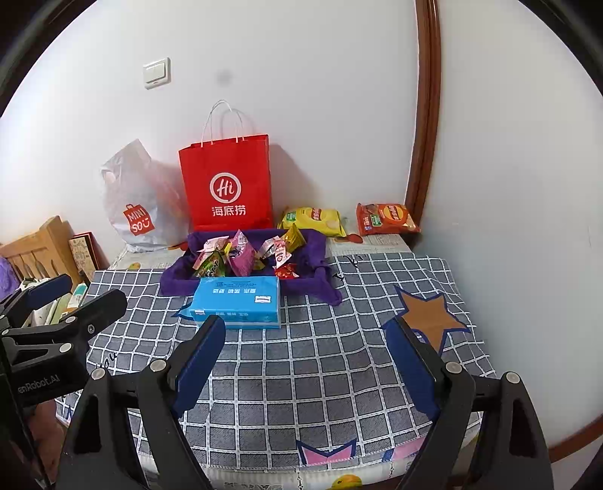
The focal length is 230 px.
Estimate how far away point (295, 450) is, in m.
0.227
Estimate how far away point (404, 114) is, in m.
0.573
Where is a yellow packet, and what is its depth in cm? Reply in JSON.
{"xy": [325, 222], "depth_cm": 65.4}
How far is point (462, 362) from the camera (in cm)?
31.7
